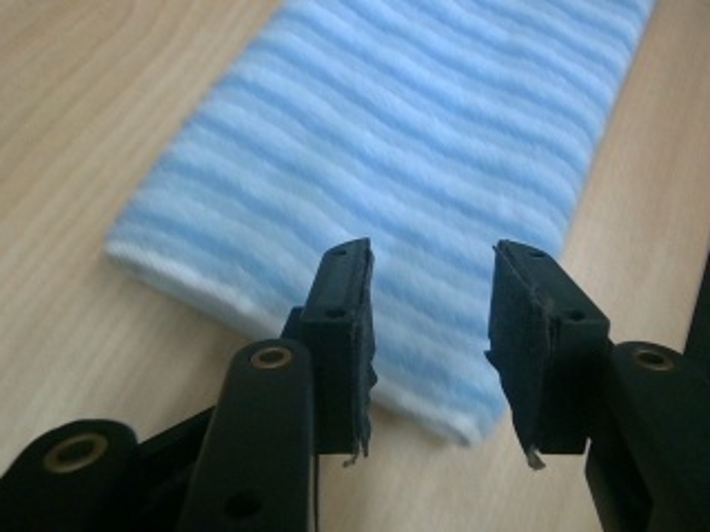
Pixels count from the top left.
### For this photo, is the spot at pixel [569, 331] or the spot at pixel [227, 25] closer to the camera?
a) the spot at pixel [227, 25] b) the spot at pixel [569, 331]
b)

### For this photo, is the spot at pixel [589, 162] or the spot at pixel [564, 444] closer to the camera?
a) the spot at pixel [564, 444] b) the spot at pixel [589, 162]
a)

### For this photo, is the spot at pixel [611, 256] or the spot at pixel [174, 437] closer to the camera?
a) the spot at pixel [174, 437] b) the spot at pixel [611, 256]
a)

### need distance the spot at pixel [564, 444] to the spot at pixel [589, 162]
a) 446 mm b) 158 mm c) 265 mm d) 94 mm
b)

